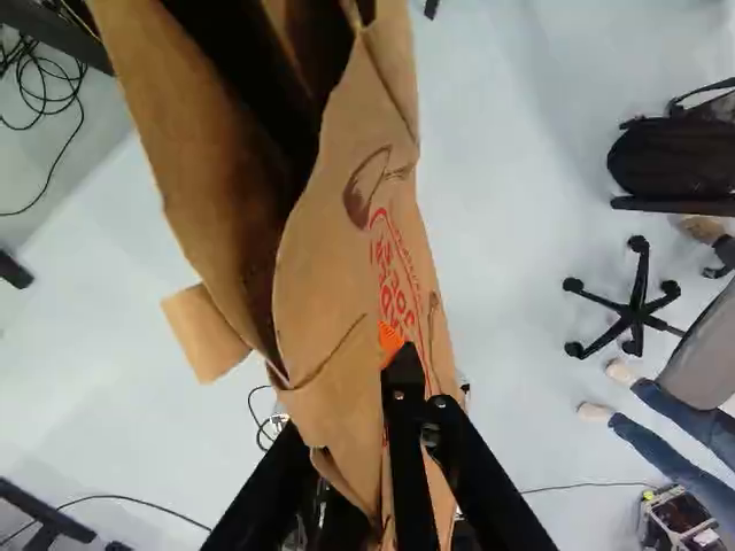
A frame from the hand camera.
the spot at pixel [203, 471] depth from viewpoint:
4.6ft
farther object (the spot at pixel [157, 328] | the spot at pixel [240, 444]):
the spot at pixel [240, 444]
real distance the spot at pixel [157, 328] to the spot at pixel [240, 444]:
2.3ft
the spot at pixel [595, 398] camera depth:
5.3ft
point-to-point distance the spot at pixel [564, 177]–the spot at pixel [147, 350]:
6.4ft
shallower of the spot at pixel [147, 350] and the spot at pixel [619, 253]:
the spot at pixel [147, 350]
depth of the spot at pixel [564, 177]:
3.9ft
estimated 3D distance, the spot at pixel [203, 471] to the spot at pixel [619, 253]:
7.9ft
